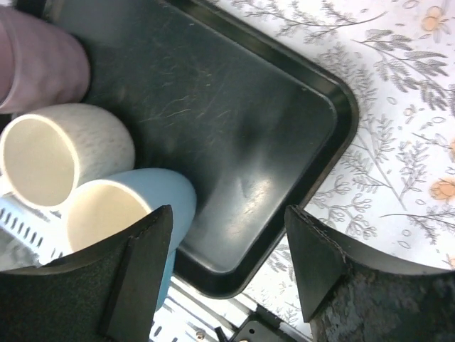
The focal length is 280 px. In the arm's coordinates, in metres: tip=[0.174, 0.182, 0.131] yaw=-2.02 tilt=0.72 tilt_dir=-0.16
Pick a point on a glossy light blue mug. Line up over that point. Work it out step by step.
Glossy light blue mug: at (103, 206)
Where the gripper would land: (261, 169)
Error right in the image ≈ -0.122 m
Error up in the image ≈ -0.025 m
Image right, in the arm's axes = (cos(yaw), sin(yaw)) = (cos(-2.02), sin(-2.02)) = (-0.434, -0.901)
Image up, in the arm's axes = (-sin(yaw), cos(yaw)) = (0.901, -0.434)
Move = error right × image right + error up × image up = -0.122 × (-0.434, -0.901) + (-0.025) × (0.901, -0.434) = (0.030, 0.121) m
New position = tip + move = (0.174, 0.182) + (0.030, 0.121) = (0.204, 0.303) m
Length of the move = √(0.030² + 0.121²) = 0.125 m
Lined up before moving (within 0.02 m)? 0.125 ≥ 0.02, so no
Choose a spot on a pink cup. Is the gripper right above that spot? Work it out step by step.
Pink cup: at (50, 67)
Where the gripper would land: (261, 169)
Error right in the image ≈ -0.174 m
Error up in the image ≈ 0.092 m
Image right, in the arm's axes = (cos(yaw), sin(yaw)) = (cos(-2.02), sin(-2.02)) = (-0.434, -0.901)
Image up, in the arm's axes = (-sin(yaw), cos(yaw)) = (0.901, -0.434)
Move = error right × image right + error up × image up = -0.174 × (-0.434, -0.901) + 0.092 × (0.901, -0.434) = (0.158, 0.117) m
New position = tip + move = (0.174, 0.182) + (0.158, 0.117) = (0.332, 0.299) m
Length of the move = √(0.158² + 0.117²) = 0.197 m
Lined up (within 0.02 m)? 0.197 ≥ 0.02, so no
